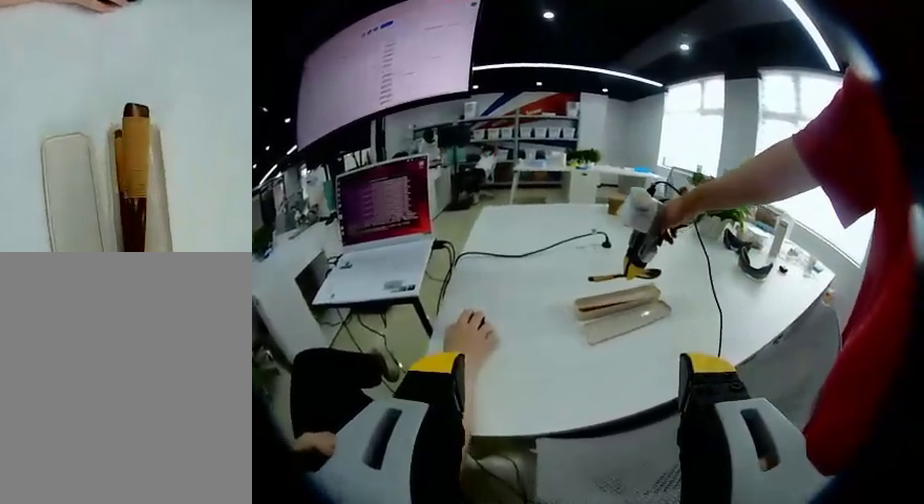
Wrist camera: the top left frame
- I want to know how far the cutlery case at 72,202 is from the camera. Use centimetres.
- 20.8 cm
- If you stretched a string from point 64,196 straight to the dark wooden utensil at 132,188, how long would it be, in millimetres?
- 114 mm
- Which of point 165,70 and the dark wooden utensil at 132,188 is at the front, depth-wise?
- the dark wooden utensil at 132,188
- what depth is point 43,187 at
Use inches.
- 8.4 in
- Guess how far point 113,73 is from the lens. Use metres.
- 0.265 m
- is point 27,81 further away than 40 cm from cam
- no
